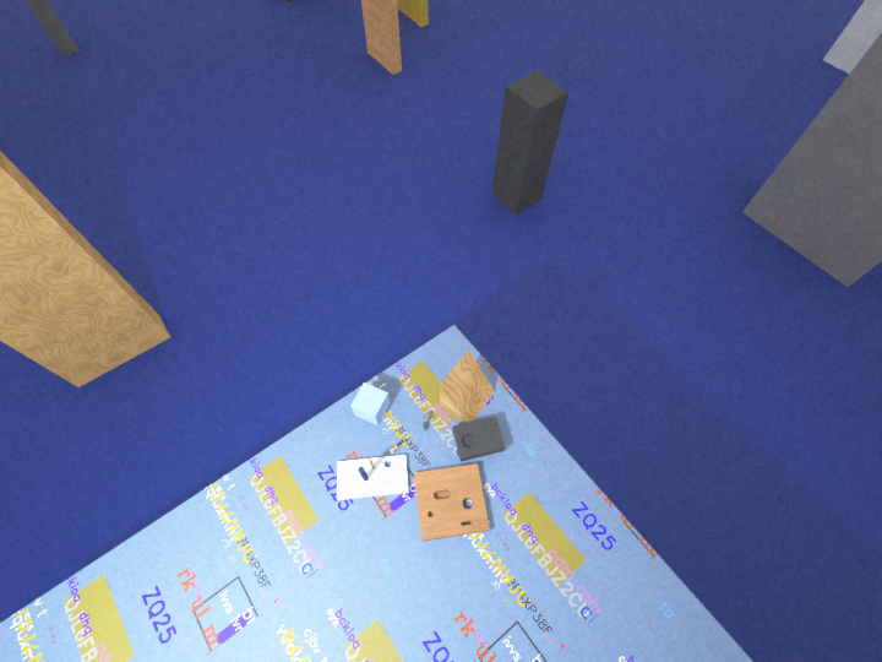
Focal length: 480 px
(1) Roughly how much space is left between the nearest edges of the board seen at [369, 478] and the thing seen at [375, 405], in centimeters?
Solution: 6.3cm
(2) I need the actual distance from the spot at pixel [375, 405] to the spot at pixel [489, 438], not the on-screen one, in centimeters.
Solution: 21.6cm
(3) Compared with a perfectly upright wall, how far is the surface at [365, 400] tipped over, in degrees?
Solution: 90 deg
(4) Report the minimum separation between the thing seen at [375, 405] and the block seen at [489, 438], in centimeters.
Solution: 13.2cm
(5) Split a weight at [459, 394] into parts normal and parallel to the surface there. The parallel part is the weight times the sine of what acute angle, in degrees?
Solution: 55 deg
